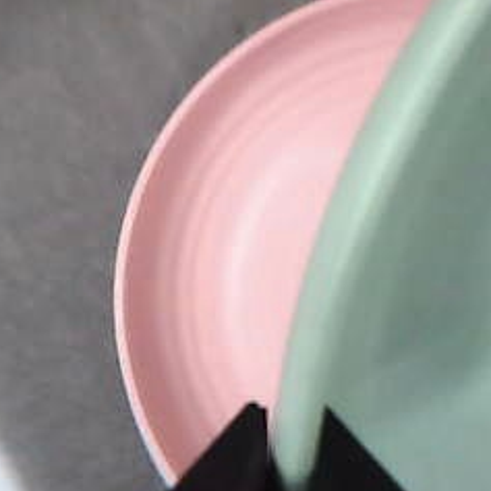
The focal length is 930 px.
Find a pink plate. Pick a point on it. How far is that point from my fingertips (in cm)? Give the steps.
Where the fingertips would meet: at (289, 434), depth ≈ 12.3 cm
Pink plate: at (245, 162), depth ≈ 32.0 cm
Ahead = object depth − fingertip depth = 32.0 − 12.3 = 19.7 cm
Right of the fingertips ≈ -1.3 cm
Down from the fingertips ≈ -4.6 cm
Distance = √(ahead² + right² + down²) = √(19.7² + (-1.3)² + (-4.6)²) = 20.3 cm
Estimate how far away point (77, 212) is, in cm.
32.9
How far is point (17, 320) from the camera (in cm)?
32.4
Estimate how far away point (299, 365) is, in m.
0.101
